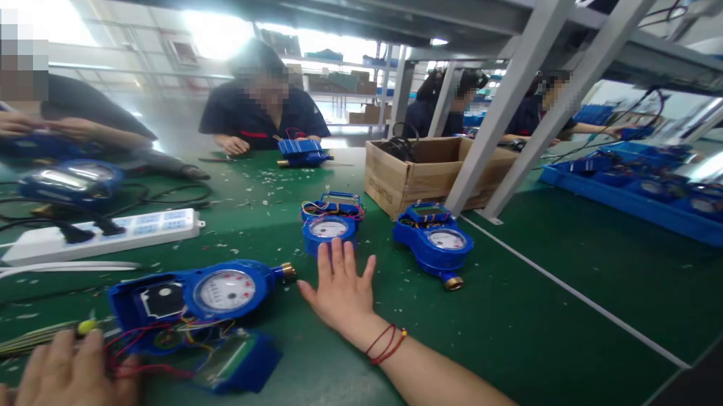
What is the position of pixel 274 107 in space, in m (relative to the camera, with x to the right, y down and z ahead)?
(-0.332, -0.484, 0.959)

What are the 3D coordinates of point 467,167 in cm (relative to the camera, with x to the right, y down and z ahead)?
(20.5, -8.9, 43.6)

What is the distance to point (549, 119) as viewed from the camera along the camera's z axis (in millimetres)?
414

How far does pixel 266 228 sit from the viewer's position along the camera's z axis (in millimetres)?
509

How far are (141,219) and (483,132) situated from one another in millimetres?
680

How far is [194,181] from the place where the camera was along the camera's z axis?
67.3 centimetres

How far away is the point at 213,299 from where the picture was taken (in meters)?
0.268

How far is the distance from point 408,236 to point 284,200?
38.3cm

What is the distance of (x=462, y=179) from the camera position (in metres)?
0.452

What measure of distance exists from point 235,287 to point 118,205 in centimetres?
50.0

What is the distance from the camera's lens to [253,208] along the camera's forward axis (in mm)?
589

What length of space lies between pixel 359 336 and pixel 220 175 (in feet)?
2.437

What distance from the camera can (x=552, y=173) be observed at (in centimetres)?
81.9

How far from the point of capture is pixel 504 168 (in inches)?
21.84

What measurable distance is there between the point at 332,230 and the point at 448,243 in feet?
0.645

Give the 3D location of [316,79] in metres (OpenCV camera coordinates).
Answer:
(-0.688, -2.555, 3.922)

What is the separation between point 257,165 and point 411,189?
62.6 cm

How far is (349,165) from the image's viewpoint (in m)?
0.934
